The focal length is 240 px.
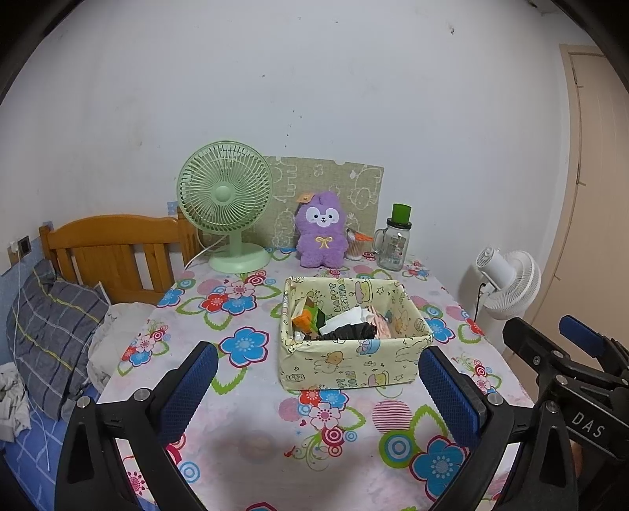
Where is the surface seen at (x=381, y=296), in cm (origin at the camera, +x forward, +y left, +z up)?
(41.5, -11.3, -3.9)

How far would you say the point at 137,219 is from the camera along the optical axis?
0.630m

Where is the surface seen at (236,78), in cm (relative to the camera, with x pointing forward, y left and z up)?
(50.2, 23.6, 57.4)

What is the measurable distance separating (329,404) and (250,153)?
0.479 m

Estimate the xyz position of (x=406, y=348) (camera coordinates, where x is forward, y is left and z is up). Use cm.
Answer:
(27.8, -11.1, -9.2)

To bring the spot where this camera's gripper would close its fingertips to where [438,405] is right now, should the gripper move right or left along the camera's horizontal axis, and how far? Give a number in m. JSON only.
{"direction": "right", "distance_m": 0.052}

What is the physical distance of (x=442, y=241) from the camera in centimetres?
80.8

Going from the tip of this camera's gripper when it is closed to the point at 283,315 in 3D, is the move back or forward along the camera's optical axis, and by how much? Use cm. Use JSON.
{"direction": "forward", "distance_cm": 17.3}

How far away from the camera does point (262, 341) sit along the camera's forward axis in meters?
0.392

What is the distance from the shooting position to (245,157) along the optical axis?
443 millimetres

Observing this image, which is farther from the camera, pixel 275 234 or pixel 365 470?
pixel 275 234

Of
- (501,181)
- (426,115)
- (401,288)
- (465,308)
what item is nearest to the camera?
(401,288)

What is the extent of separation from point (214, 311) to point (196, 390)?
396 millimetres

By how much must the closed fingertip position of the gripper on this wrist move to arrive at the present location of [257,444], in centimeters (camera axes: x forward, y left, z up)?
(9.8, 7.0, -16.7)

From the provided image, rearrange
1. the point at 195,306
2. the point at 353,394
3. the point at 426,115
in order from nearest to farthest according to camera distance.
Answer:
the point at 353,394, the point at 195,306, the point at 426,115

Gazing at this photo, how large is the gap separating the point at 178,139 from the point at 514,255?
1.251m

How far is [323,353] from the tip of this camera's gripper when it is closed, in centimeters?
14.3

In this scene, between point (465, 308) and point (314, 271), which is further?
point (465, 308)

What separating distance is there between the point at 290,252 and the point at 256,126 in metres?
0.399

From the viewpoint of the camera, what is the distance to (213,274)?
0.574 metres

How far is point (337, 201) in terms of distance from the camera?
68.7cm

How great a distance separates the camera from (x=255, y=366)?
340 millimetres

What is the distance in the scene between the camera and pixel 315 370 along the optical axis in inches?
10.99

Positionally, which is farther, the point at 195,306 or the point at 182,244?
the point at 182,244

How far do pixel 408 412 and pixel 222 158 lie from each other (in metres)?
0.558

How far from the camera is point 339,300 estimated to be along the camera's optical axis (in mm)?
409

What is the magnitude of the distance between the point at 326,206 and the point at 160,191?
53.6cm
